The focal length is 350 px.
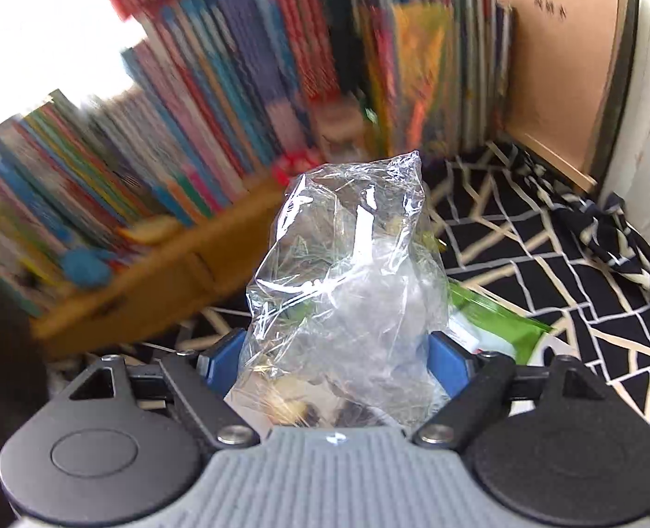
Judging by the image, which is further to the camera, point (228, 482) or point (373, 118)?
point (373, 118)

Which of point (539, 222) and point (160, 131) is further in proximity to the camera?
point (539, 222)

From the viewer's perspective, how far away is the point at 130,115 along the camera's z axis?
252mm

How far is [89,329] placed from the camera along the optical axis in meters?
0.33

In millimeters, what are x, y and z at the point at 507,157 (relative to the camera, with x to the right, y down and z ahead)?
(247, -144, 409)

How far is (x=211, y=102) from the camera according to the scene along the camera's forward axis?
0.31 metres

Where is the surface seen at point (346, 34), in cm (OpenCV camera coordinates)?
(2.1, -24.4, 31.0)

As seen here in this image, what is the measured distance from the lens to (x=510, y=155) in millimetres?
407

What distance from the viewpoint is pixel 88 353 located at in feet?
1.13

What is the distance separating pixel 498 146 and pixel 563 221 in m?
0.14

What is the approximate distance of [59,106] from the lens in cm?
24.1

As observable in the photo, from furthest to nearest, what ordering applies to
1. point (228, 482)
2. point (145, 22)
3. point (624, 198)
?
1. point (624, 198)
2. point (145, 22)
3. point (228, 482)

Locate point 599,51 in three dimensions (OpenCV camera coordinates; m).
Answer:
(0.282, -0.219, 0.220)

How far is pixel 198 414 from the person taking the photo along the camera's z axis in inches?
2.48

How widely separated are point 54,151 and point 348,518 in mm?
390

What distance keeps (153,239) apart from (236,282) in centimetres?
11.0

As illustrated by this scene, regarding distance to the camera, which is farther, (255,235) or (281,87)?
(255,235)

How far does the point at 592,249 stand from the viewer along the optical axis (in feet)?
0.99

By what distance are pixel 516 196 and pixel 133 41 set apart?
0.48 meters

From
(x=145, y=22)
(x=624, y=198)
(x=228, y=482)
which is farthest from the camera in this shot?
(x=624, y=198)

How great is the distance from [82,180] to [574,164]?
57.0 cm

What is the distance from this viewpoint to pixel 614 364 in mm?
237

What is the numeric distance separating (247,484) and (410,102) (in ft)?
1.25
